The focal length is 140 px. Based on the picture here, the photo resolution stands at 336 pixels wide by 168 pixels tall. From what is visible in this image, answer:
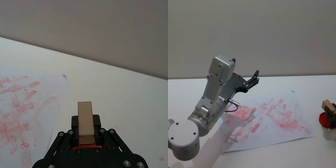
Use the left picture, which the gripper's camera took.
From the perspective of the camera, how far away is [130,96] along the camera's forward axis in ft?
1.01

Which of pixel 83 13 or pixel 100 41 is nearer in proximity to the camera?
pixel 83 13

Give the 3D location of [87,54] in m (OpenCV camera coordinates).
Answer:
(0.010, -0.085, 0.394)

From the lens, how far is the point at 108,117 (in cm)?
26.2

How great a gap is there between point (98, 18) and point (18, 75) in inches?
8.83

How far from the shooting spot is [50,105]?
265mm

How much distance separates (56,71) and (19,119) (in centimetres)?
14.2

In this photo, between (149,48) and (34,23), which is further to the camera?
(34,23)

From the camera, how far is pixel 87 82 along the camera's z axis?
1.058ft

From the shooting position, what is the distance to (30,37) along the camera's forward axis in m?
0.42

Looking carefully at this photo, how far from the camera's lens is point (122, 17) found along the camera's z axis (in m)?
0.30

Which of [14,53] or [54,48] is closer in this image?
[14,53]

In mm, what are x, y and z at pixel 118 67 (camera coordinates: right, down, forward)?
(97, -48, 387)

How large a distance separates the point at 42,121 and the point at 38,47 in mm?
240

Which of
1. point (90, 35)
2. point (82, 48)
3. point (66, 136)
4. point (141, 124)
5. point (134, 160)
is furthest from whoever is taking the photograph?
point (82, 48)

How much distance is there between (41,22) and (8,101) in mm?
236

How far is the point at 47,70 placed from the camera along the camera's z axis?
0.33m

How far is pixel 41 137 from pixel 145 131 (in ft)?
0.59

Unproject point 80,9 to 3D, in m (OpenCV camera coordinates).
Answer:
(-0.007, -0.174, 0.318)

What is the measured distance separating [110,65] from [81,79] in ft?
0.33

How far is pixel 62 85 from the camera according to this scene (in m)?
0.31

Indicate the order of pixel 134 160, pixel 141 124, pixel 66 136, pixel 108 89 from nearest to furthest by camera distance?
1. pixel 134 160
2. pixel 66 136
3. pixel 141 124
4. pixel 108 89

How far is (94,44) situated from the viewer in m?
0.37
